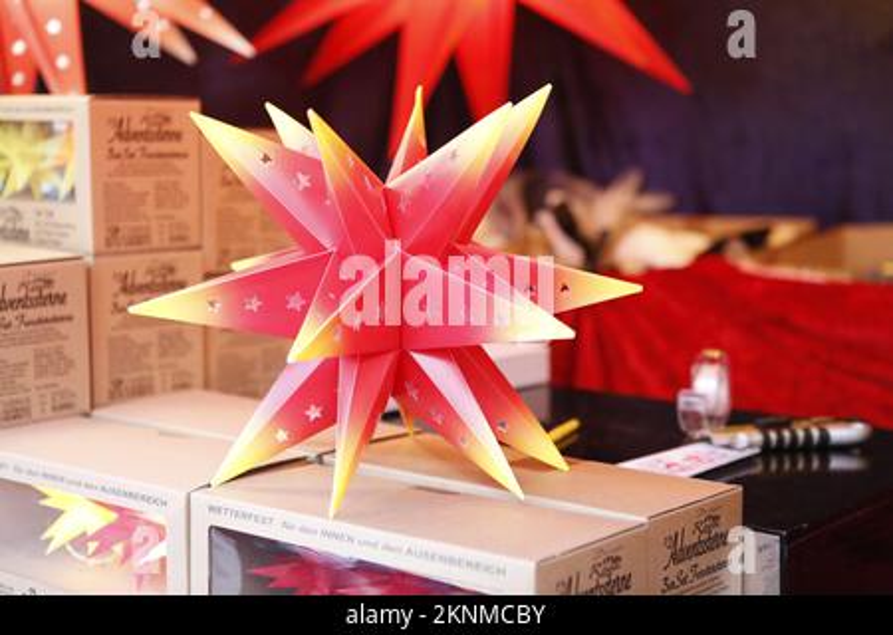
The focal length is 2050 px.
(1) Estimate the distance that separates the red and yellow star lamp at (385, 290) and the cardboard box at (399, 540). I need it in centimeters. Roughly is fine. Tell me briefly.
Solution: Roughly 20 cm.
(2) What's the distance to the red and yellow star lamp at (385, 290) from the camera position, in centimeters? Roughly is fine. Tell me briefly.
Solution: I'd estimate 149 cm.
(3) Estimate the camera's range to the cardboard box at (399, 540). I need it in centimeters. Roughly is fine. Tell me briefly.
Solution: 138 cm or so.
